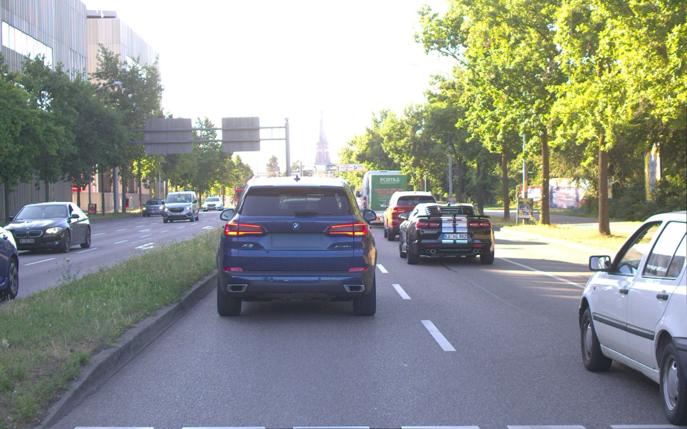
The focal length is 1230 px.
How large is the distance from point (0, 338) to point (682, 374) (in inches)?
232

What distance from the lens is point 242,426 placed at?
8.14 m

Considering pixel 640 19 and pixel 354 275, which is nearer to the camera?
pixel 354 275

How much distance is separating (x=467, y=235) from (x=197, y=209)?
4797cm

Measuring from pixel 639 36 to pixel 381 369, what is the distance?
1687 cm

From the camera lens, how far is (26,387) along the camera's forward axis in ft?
28.5

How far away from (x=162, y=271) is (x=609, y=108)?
50.6 feet

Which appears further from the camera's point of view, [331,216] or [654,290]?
[331,216]

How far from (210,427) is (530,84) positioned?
38658 millimetres

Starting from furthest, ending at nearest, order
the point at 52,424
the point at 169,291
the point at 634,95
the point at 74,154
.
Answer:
the point at 74,154, the point at 634,95, the point at 169,291, the point at 52,424

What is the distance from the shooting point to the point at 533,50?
1470 inches

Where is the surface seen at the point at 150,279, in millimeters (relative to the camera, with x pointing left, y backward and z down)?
(2743, -17577, 989)

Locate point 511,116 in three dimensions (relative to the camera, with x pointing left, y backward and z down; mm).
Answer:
(-6742, -48502, -3673)

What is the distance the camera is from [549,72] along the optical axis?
4432 cm

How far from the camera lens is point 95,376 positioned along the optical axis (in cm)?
941

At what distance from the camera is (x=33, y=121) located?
5924 centimetres

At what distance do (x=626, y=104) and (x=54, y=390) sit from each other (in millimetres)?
24981

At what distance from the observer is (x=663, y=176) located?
195ft

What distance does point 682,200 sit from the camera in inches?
2118

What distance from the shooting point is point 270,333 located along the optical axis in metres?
13.7

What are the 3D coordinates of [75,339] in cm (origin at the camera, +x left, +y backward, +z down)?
(236, -1090, 115)

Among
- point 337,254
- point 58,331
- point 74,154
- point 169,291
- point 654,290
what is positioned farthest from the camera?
point 74,154

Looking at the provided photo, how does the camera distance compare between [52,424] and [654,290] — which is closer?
[52,424]
